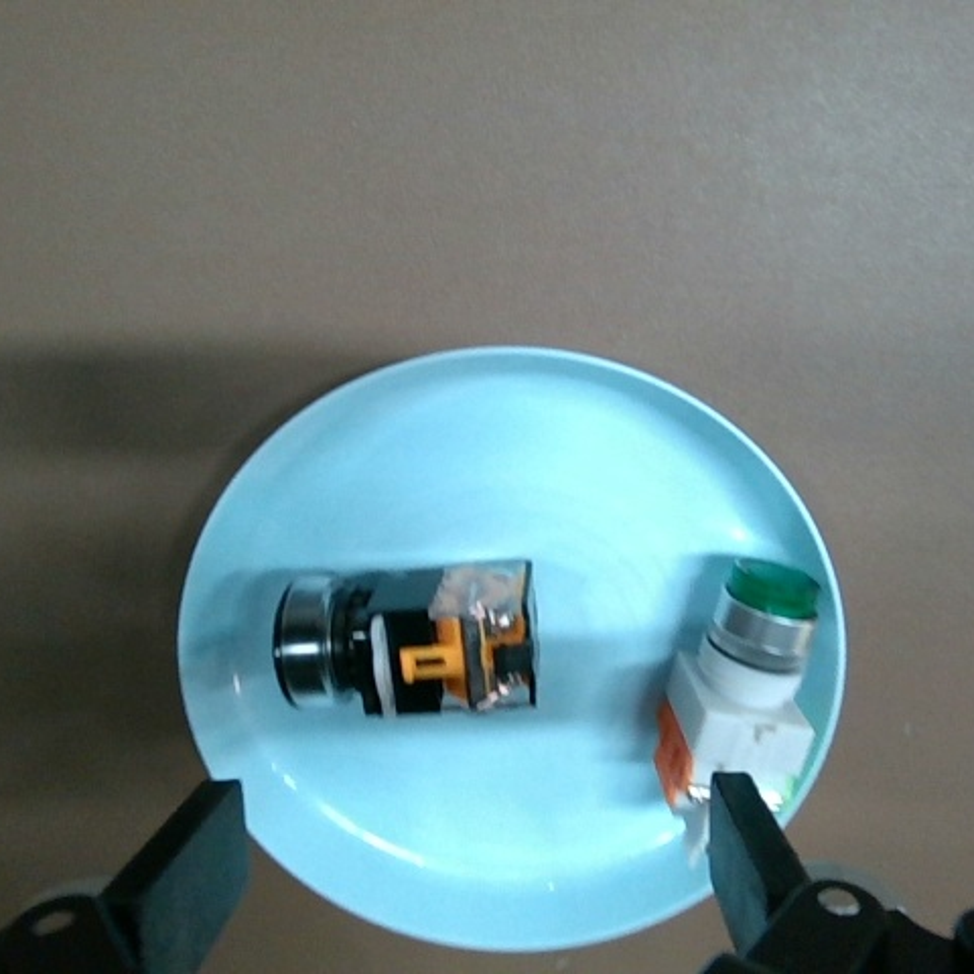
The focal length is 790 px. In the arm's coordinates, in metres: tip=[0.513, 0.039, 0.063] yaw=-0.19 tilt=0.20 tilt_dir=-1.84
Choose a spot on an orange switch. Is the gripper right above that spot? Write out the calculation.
Orange switch: pixel (408, 642)
Where the gripper would land: (493, 699)
Gap right in the image ≈ -0.021 m
Gap up in the image ≈ 0.015 m
Image right, in the arm's axes = (cos(yaw), sin(yaw)) = (cos(-0.19), sin(-0.19)) = (0.982, -0.189)
Image up, in the arm's axes = (-sin(yaw), cos(yaw)) = (0.189, 0.982)
Move = gap right × image right + gap up × image up = -0.021 × (0.982, -0.189) + 0.015 × (0.189, 0.982) = (-0.018, 0.019) m
Goal = tip + move = (0.513, 0.039) + (-0.018, 0.019) = (0.495, 0.058) m
Length of the move = √((-0.018)² + 0.019²) = 0.026 m
Lined up (within 0.02 m)? 0.026 ≥ 0.02, so no
